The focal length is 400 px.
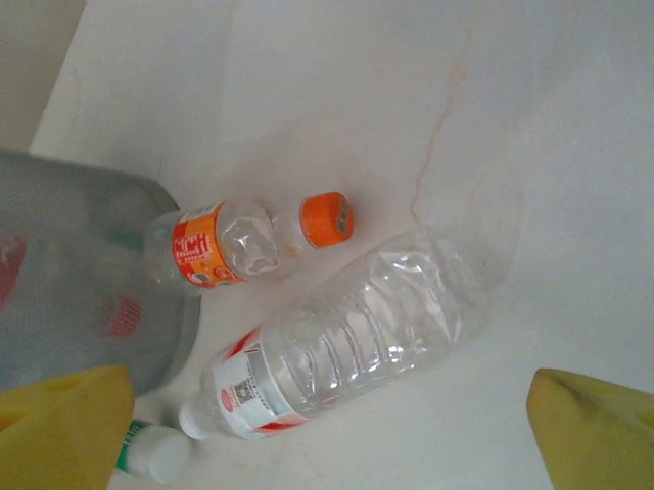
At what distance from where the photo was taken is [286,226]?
23.0 cm

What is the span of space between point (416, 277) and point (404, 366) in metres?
0.04

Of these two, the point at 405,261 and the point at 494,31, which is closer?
the point at 405,261

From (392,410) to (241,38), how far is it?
0.28 m

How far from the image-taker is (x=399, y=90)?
232 mm

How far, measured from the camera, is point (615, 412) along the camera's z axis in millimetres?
70

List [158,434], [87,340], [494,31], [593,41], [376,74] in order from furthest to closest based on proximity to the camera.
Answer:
[158,434] > [87,340] > [376,74] > [494,31] > [593,41]

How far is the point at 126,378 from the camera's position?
93 mm

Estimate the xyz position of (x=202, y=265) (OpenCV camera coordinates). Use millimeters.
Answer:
(-77, 13, 252)

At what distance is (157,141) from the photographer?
36.3 centimetres

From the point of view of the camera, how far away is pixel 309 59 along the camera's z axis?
267 millimetres

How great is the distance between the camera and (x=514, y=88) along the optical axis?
0.649 ft

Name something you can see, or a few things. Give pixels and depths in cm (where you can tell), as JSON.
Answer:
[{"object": "orange-capped bottle", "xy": [246, 240], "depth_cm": 23.4}, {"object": "large clear bottle", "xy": [378, 327]}]

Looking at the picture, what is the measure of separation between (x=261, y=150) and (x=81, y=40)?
30.4 centimetres

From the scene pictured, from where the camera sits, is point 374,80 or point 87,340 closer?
point 374,80

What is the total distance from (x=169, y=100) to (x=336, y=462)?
0.32 m

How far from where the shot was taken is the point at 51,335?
0.24 meters

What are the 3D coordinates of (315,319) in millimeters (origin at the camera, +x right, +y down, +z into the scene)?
(-5, 36, 198)
